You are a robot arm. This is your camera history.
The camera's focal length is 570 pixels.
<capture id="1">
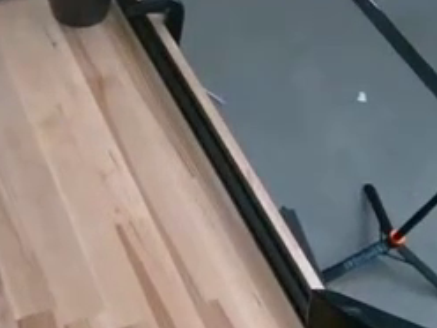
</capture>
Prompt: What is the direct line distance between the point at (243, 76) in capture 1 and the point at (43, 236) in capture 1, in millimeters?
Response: ~1502 millimetres.

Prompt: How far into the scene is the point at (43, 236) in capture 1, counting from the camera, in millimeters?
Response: ~597 millimetres.

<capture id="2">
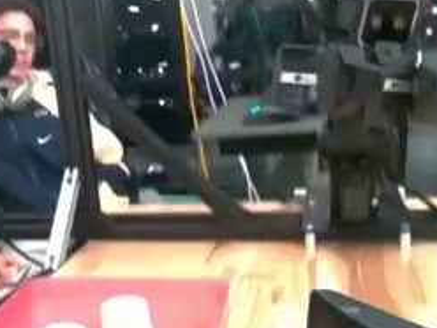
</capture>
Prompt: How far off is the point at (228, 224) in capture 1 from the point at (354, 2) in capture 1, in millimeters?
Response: ~1908 millimetres.

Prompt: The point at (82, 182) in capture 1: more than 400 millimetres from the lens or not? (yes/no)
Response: Yes.

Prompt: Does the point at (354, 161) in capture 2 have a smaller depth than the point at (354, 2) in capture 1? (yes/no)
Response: Yes.

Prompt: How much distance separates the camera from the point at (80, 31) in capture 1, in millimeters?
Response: ~786 millimetres.

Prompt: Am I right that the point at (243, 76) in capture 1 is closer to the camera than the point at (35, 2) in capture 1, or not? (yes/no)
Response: No.

